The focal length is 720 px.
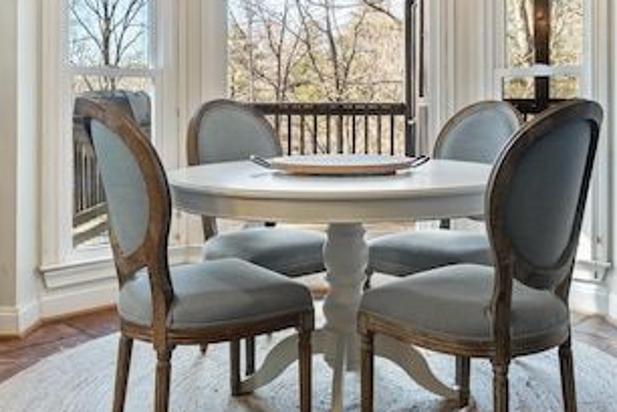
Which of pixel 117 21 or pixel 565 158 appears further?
pixel 117 21

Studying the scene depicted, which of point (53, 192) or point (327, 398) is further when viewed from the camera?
point (53, 192)

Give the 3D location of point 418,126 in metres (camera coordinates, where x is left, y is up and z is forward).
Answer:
(-0.56, 0.41, 3.62)

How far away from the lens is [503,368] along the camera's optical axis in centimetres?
174

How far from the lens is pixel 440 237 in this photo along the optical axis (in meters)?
2.66

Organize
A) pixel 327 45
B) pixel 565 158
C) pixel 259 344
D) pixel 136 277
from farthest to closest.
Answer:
pixel 327 45
pixel 259 344
pixel 136 277
pixel 565 158

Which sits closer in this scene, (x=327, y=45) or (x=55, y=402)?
(x=55, y=402)

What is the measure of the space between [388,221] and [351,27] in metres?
2.87

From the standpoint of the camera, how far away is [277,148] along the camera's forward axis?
3.07 meters

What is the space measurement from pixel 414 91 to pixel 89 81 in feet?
5.34

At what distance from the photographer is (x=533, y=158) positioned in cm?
168

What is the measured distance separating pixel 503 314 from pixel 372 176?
605 millimetres

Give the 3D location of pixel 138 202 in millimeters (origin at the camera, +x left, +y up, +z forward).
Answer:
(440, 13, 1916)

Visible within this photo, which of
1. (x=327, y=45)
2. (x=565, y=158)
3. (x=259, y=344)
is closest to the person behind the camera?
(x=565, y=158)

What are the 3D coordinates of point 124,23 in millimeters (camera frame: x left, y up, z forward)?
(906, 903, 3540)

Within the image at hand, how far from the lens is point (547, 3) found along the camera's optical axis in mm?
3429

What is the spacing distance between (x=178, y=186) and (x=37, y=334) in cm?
151

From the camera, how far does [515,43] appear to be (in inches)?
138

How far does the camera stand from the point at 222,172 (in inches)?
91.6

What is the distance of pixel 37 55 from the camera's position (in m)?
3.20

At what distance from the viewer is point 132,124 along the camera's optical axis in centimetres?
184

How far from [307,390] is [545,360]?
1.12m

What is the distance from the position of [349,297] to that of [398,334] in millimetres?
497
